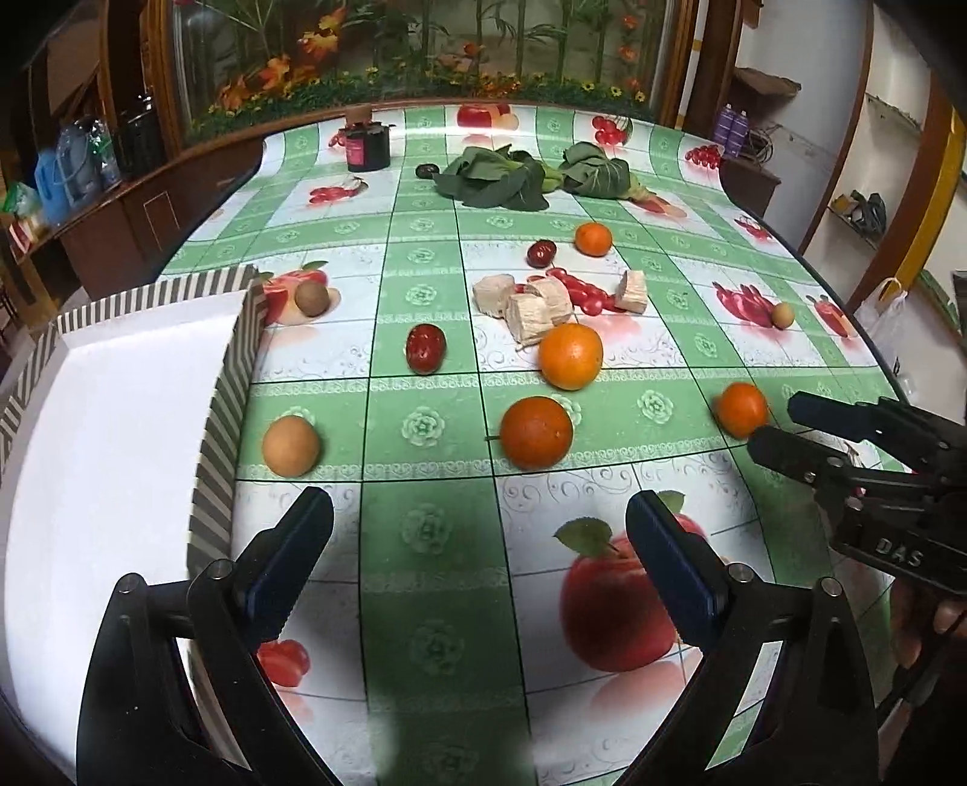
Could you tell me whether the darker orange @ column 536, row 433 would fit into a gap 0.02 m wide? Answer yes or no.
no
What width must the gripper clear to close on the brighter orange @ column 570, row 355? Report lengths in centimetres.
3.3 cm
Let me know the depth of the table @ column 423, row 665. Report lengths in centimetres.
10.8 cm
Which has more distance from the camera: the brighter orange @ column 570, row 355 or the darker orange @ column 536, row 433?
the brighter orange
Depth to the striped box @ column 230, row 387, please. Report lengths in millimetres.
148 mm
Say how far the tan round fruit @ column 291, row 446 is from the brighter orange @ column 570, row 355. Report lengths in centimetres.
13.3 cm
